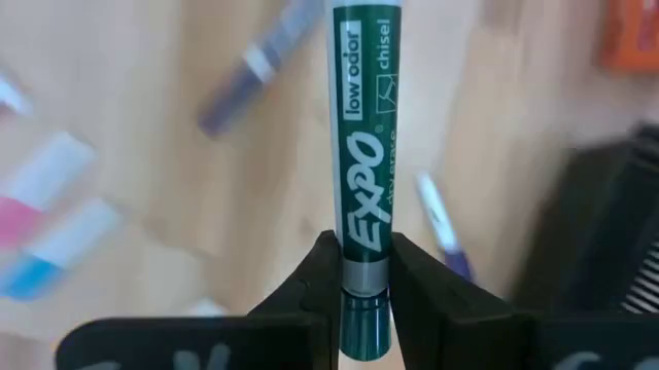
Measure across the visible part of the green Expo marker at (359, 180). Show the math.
Real size ≈ 1.5 cm
Edge pixels: (334, 180), (393, 180)
Apparent size = 393 - 334 = 59 px
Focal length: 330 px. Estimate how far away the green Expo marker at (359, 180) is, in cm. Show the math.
Distance from the camera = focal length * real size / apparent size = 330 * 1.5 / 59 = 8.4 cm
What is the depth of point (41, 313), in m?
0.217
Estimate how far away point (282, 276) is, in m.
0.224
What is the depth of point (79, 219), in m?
0.207
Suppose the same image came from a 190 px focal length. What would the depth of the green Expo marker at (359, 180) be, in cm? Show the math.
Distance from the camera = focal length * real size / apparent size = 190 * 1.5 / 59 = 4.8 cm
